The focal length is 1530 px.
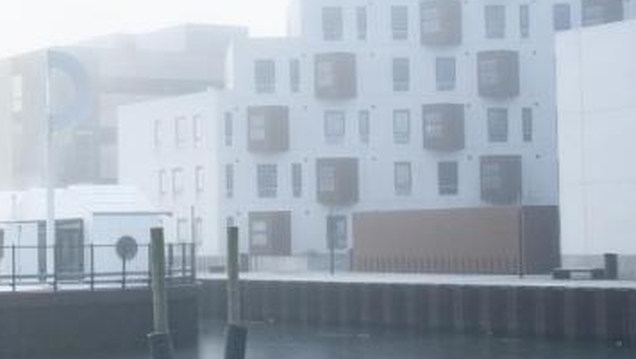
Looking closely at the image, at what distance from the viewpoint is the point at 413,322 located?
5948 centimetres

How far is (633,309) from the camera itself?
168 ft

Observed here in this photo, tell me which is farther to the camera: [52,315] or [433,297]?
[433,297]

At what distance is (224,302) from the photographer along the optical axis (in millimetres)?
69859

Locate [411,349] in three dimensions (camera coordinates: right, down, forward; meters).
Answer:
(3.06, 5.58, 50.89)

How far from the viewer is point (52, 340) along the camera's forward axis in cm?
4510

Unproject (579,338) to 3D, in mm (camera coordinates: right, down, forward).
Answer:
(8709, 5315, 52318)

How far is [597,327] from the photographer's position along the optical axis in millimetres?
52144

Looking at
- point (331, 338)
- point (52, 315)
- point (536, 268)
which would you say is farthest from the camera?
point (536, 268)

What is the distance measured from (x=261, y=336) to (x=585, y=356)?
1446 cm

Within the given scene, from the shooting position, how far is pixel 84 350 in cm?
4556

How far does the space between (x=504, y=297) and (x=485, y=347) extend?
5.08 meters

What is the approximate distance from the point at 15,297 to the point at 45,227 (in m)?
12.5

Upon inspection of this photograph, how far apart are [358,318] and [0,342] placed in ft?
69.0

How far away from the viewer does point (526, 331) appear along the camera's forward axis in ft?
178

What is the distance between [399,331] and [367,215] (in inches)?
751

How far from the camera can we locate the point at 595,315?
52357 mm

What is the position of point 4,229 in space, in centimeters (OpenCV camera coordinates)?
(-1212, 195, 5851)

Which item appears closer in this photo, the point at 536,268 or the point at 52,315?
the point at 52,315

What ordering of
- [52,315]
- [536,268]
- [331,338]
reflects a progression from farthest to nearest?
1. [536,268]
2. [331,338]
3. [52,315]

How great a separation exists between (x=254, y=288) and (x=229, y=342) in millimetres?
24553

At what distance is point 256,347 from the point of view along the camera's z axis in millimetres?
52579
